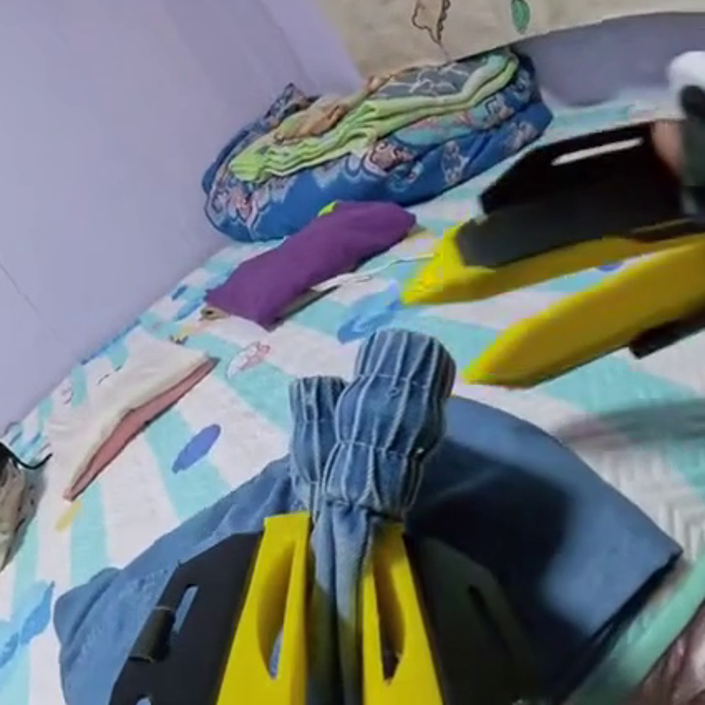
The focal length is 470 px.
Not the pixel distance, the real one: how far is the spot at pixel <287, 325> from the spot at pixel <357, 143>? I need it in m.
0.59
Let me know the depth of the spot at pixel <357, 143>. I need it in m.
1.18
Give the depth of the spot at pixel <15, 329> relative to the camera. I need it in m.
1.70
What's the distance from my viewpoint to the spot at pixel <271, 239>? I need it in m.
1.68
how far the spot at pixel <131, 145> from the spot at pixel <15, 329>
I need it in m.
0.91
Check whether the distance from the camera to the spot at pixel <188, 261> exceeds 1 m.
Yes
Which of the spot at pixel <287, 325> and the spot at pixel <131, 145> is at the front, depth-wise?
spot at pixel <287, 325>
